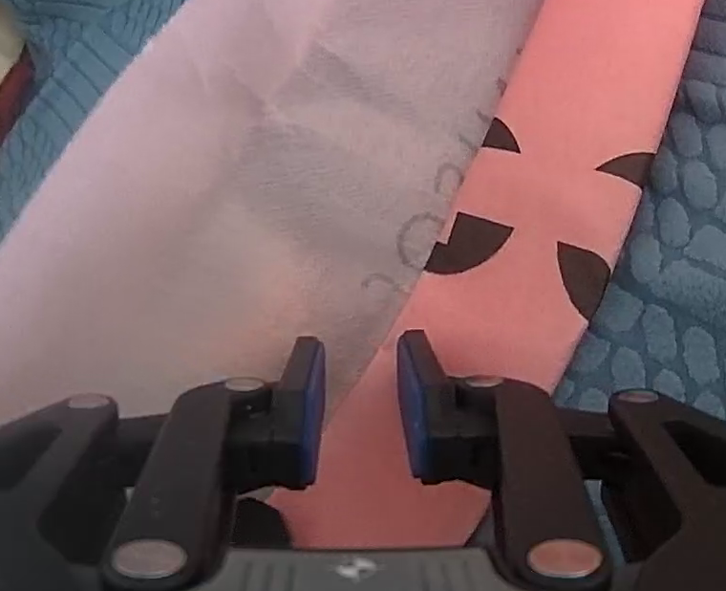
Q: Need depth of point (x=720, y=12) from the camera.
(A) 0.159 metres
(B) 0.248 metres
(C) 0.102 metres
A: A
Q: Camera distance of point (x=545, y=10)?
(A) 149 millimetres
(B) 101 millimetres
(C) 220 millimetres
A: A
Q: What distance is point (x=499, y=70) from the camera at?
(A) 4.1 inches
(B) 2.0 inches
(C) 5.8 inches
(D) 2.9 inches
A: C
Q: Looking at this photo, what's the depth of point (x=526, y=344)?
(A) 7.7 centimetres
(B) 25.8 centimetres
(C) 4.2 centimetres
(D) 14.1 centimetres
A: D
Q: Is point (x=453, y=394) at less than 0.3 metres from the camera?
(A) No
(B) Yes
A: B
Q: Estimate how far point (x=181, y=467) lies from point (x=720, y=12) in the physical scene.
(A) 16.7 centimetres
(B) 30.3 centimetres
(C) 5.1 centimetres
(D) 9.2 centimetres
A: A
